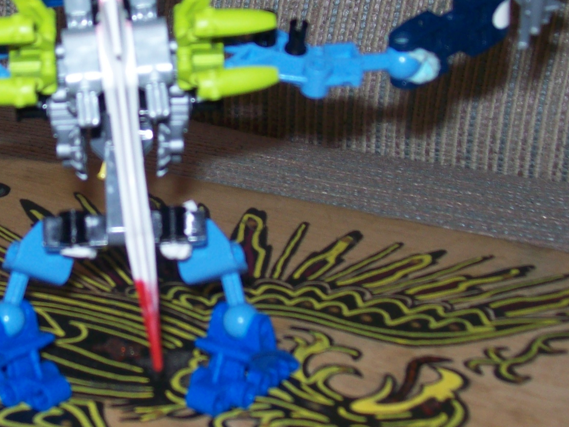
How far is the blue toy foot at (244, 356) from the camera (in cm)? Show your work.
Edges: (219, 301), (219, 413)
Actual span ≈ 3.3 cm
Span in the image = 413 - 301 = 112 px
Focal length ≈ 1350 px
Distance from the camera = focal length · actual span / span in the image = 1350 · 3.3 / 112 = 39.8 cm
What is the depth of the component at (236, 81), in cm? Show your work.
Edges: (196, 88), (277, 70)
Actual span ≈ 2.4 cm
Span in the image = √((277 - 196)² + (88 - 70)²) = 83 px
Distance from the camera = focal length · actual span / span in the image = 1350 · 2.4 / 83 = 39.0 cm
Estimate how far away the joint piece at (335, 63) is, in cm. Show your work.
Edges: (226, 45), (412, 76)
Actual span ≈ 5.8 cm
Span in the image = √((412 - 226)² + (76 - 45)²) = 189 px
Distance from the camera = focal length · actual span / span in the image = 1350 · 5.8 / 189 = 41.4 cm
